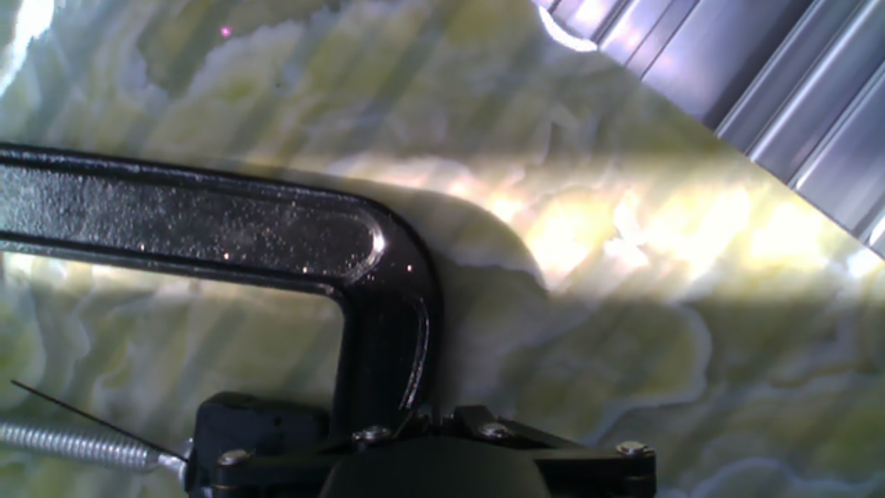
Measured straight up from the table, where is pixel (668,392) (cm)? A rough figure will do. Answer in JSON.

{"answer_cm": 0}

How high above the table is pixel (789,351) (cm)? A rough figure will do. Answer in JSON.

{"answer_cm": 0}

